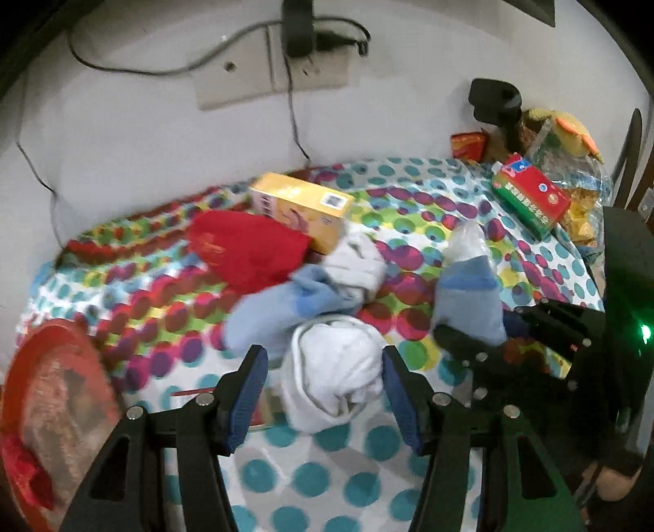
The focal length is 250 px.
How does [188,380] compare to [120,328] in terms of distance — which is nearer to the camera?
[188,380]

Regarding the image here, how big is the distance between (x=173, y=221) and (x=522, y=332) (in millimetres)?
370

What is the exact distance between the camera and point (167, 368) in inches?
6.54

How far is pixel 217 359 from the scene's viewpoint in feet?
0.564

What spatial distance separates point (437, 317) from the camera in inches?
6.36

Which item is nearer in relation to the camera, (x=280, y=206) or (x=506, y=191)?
(x=280, y=206)

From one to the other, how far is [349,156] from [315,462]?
34.4cm

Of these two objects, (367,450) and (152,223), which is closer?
(367,450)

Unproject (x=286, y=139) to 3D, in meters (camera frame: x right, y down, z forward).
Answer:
(-0.044, -0.177, 0.272)

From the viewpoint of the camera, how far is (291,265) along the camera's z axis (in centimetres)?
20.1

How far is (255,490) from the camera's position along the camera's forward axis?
0.116 m

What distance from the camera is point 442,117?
0.285 metres

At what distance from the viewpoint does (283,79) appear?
20.4 centimetres

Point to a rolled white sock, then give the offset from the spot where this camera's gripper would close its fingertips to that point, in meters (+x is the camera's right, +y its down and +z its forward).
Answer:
(335, 377), offset (0.006, 0.008, -0.023)

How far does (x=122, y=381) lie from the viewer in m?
0.155

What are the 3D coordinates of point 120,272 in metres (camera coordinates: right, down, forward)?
(-0.239, -0.012, 0.227)

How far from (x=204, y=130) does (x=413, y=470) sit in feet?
1.222

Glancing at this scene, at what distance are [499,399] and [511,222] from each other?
0.263 meters
